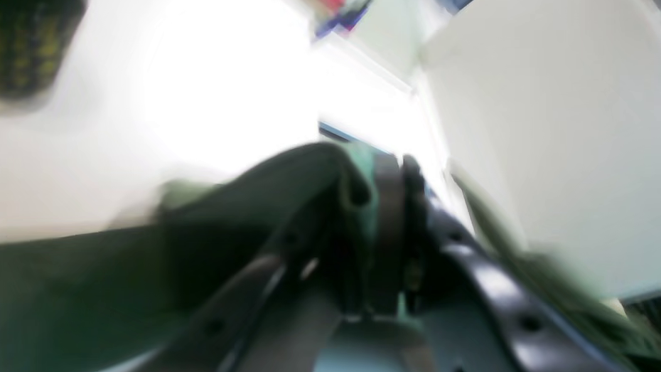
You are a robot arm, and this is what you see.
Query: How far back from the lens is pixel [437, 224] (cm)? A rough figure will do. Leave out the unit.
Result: 9
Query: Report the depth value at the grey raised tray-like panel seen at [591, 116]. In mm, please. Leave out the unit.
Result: 671
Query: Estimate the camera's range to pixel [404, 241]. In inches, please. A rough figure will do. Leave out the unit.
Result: 4
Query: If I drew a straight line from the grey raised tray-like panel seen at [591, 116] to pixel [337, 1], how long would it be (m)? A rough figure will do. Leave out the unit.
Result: 0.53
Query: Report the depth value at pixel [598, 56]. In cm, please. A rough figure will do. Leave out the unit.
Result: 68
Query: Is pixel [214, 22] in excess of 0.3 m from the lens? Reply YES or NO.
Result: YES
